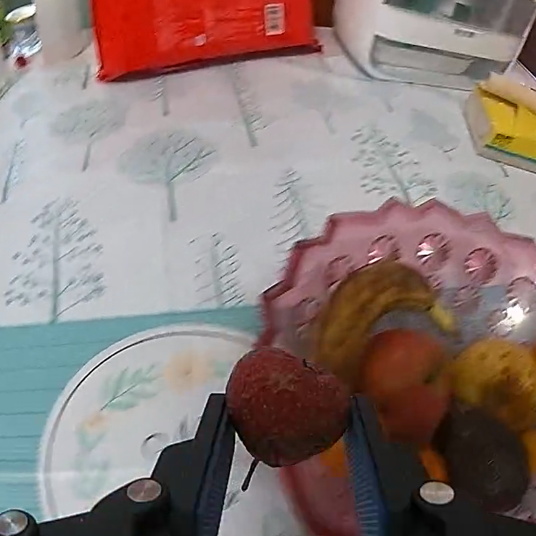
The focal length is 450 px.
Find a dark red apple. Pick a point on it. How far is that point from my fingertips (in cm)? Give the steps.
Where the fingertips would meet: at (281, 412), depth ≈ 13.1 cm
Dark red apple: at (289, 410), depth ≈ 10.2 cm
Ahead = object depth - fingertip depth = 10.2 - 13.1 = -2.9 cm
Right of the fingertips ≈ 0.2 cm
Down from the fingertips ≈ -0.8 cm
Total distance = √(ahead² + right² + down²) = √((-2.9)² + 0.2² + (-0.8)²) = 3.0 cm
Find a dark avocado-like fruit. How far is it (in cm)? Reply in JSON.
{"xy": [484, 457], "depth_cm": 22.2}
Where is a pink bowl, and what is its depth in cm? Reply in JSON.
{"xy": [437, 246], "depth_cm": 32.7}
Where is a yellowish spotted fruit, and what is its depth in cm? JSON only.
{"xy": [499, 377], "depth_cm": 25.6}
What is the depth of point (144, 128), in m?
0.42
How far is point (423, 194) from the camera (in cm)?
42.6
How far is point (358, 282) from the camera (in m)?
0.27
